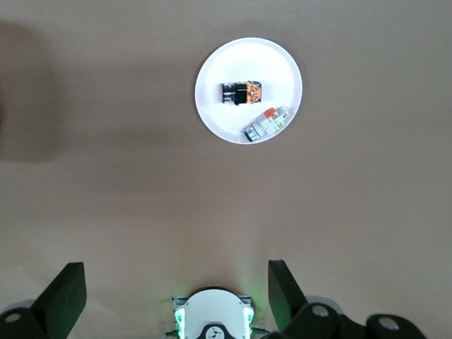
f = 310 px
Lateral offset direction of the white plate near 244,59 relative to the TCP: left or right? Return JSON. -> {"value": "right"}
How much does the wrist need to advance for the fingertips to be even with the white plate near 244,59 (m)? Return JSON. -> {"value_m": 0.38}
